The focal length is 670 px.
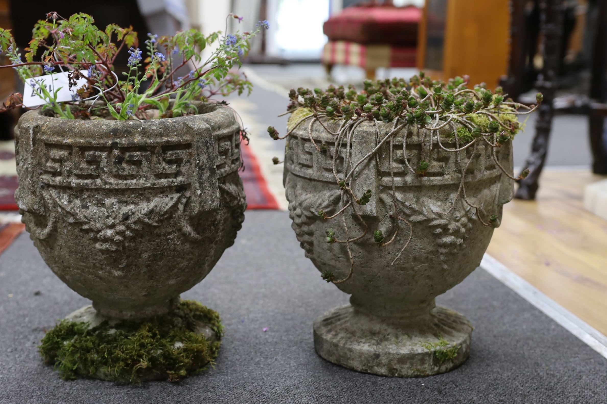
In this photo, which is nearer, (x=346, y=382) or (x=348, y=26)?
(x=346, y=382)

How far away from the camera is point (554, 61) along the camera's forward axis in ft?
8.39

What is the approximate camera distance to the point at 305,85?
584 centimetres

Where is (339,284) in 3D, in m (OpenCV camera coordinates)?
(0.07, 0.16, 1.33)

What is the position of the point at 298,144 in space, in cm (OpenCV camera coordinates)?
(-1, -11, 127)

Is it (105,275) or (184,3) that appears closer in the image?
(105,275)

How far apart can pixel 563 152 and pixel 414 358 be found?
2.58m

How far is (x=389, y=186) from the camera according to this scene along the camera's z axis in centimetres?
118

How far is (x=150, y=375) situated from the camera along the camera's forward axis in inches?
49.2

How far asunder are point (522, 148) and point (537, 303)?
213 centimetres

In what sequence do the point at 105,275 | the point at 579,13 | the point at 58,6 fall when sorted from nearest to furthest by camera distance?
the point at 105,275 → the point at 58,6 → the point at 579,13

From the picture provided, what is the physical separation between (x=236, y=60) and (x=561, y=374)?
874 millimetres

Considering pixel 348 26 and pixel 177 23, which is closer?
pixel 177 23

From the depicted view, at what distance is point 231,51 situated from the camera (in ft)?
4.16

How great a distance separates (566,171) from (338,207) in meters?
2.22

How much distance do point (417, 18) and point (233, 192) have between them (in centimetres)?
449

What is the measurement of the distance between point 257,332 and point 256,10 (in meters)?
7.12

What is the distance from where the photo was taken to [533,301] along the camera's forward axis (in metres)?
1.68

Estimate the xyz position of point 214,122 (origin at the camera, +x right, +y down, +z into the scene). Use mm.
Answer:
(-158, -140, 1188)

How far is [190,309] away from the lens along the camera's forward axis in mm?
1435

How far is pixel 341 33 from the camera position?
19.6 ft

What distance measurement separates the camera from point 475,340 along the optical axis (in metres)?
1.47

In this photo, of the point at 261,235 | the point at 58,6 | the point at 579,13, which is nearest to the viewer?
the point at 261,235
